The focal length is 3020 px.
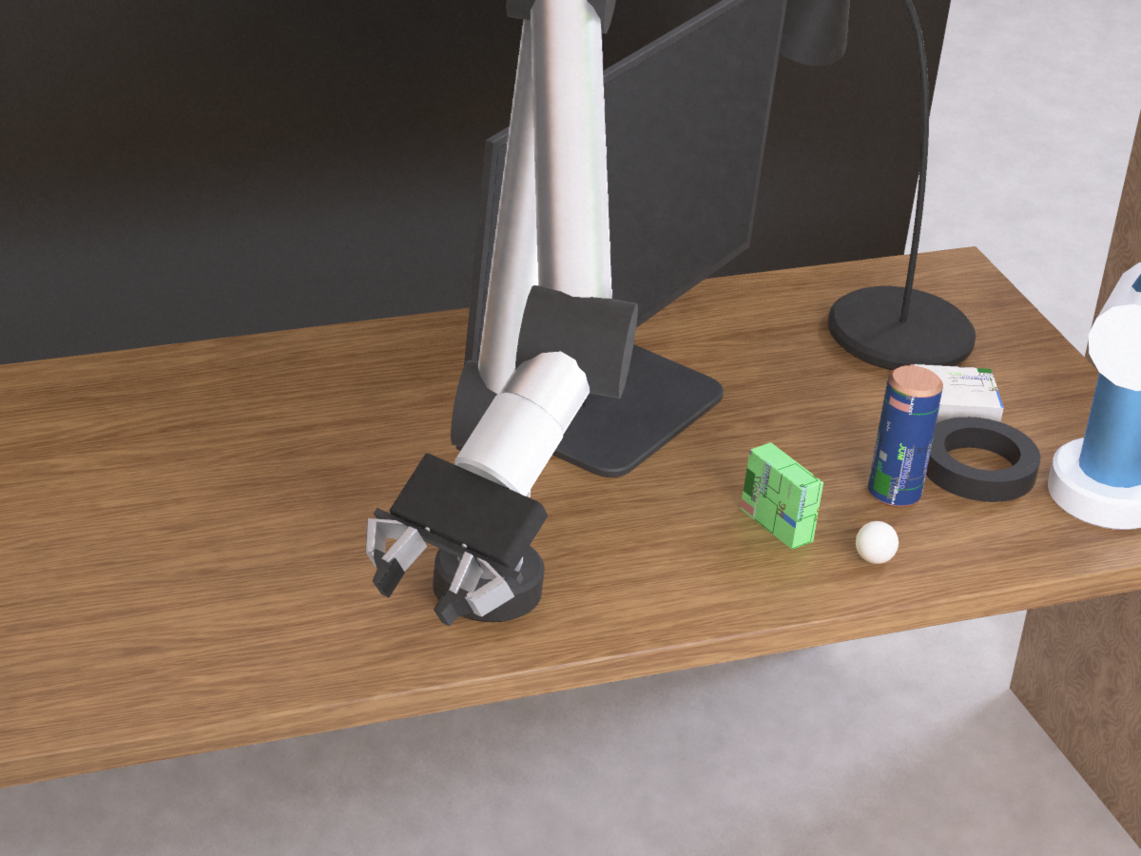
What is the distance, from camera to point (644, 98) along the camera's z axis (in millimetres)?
2832

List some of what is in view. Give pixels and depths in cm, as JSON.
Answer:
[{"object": "ball", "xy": [877, 542], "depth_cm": 281.8}]

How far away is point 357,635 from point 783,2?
807mm

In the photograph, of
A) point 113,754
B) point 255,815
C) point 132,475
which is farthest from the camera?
point 255,815

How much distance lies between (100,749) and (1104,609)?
1493 millimetres

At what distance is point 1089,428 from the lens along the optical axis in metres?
2.93

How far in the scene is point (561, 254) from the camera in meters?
2.35

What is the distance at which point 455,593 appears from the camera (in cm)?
225.2

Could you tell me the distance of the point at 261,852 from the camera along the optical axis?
342.7 cm

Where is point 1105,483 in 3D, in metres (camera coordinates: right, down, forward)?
(0.519, 0.054, 2.933)

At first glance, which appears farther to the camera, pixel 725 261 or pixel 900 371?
pixel 725 261

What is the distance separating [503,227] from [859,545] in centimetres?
50.8

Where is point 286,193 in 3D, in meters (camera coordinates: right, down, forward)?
(-0.299, -0.247, 3.191)

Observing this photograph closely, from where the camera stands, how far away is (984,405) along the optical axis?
304.8 cm

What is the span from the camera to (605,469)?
291.5 centimetres

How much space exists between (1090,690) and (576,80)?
4.922 feet

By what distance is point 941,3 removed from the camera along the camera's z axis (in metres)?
3.39

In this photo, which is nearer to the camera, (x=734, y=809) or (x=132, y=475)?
(x=132, y=475)
